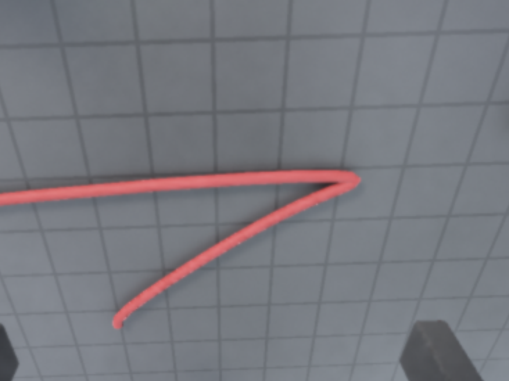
**How much more forward travel do the fingers need to be level with point (459, 112)?**
Roughly 5.8 centimetres

**Do we move right or left to line up with point (459, 112)?**
Right

